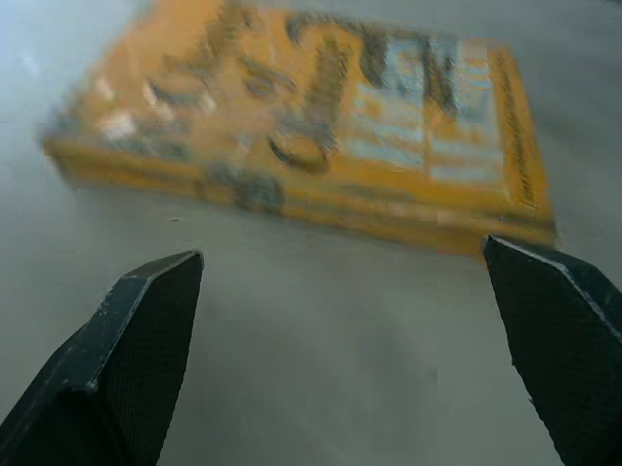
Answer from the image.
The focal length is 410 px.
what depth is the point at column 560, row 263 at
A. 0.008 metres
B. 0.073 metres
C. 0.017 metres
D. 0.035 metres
B. 0.073 metres
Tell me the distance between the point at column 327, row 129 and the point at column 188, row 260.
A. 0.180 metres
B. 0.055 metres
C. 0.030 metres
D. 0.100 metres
D. 0.100 metres
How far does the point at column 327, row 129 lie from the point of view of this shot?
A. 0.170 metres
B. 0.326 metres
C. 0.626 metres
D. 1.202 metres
A. 0.170 metres
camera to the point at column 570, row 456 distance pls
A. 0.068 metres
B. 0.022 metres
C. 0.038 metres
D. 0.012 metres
A. 0.068 metres
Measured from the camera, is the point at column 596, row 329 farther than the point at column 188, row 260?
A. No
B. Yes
A. No
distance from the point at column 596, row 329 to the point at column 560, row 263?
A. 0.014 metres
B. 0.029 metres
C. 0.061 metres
A. 0.014 metres
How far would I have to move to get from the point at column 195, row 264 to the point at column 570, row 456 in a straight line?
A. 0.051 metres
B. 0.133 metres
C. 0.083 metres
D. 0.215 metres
C. 0.083 metres
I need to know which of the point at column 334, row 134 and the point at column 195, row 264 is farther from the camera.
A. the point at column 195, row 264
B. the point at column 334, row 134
B. the point at column 334, row 134
